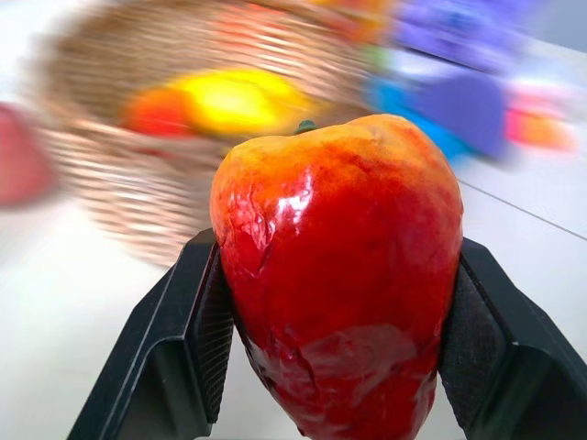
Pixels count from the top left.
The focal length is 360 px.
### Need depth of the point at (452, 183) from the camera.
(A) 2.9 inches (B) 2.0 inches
A

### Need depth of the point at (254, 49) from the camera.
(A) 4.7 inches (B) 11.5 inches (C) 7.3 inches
B

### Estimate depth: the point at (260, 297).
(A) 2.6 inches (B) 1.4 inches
A

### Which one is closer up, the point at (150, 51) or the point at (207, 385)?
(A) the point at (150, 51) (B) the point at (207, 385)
B

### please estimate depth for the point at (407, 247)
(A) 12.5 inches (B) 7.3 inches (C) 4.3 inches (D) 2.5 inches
D

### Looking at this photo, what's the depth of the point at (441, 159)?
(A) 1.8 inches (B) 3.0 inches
B

